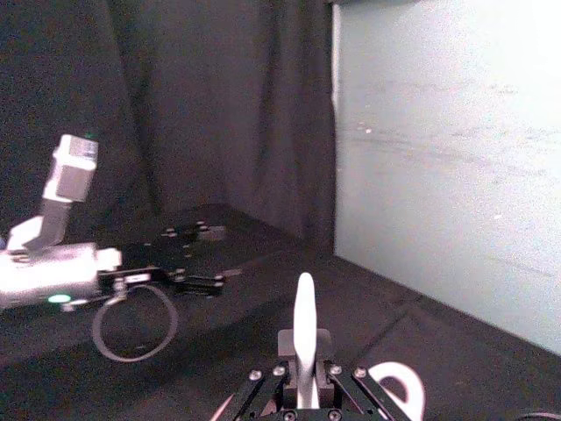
1. distance camera point (445, 159)
Tell me briefly.
Roughly 73.1 centimeters from the viewpoint.
2. Along the viewing direction, how far away is point (264, 74)? Tell me briefly.
83.6 centimeters from the camera.
3. So how far away from us is point (31, 322) in this picture? Answer in a sentence.
The camera is 48.4 centimeters from point (31, 322).
4. For this image, determine the depth of point (543, 134). Tell me briefly.
Depth: 59.5 centimeters.
5. Is point (318, 181) or point (491, 73) the nearer one? Answer in a sentence.
Point (491, 73) is nearer.
